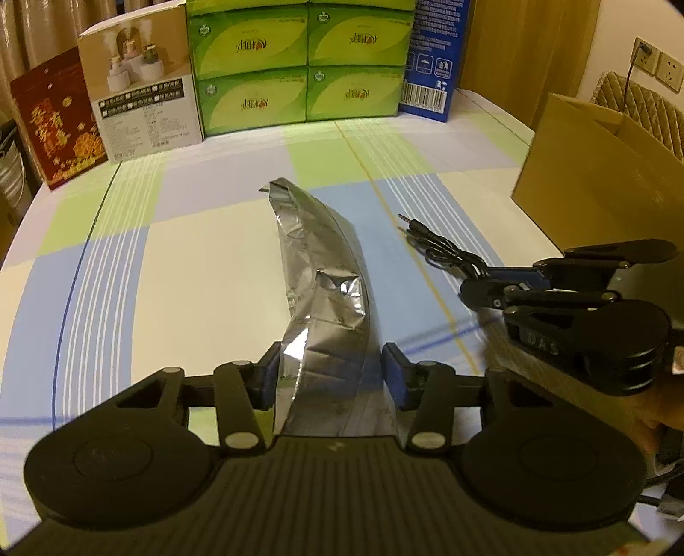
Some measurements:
Query: the spot at pixel (368,240) vs the spot at pixel (532,306), which is further away
Result: the spot at pixel (368,240)
Query: How far does the spot at pixel (406,341) lie from the point of view of this shot? (in inches)
Result: 7.8 in
Query: How far into the scene is the spot at pixel (295,233), counting from the camera? (in inches)
Result: 6.2 in
Query: Quick one: depth of the spot at pixel (231,204)? (in inches)
Result: 10.8 in
